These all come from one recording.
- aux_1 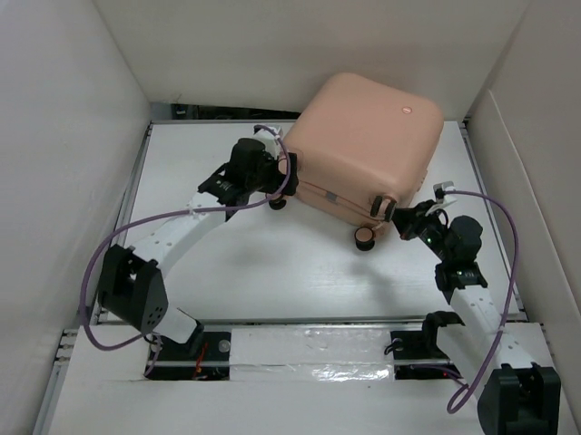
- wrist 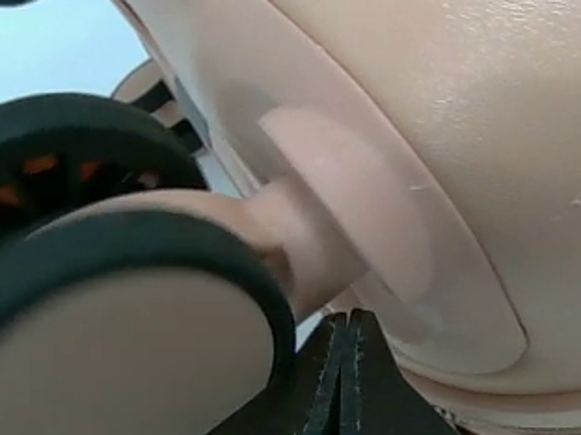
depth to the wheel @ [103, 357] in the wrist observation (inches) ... 5
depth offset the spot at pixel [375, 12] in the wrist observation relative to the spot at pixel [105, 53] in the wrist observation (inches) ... -20
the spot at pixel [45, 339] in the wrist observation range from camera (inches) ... 4
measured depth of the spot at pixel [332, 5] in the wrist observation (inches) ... 5
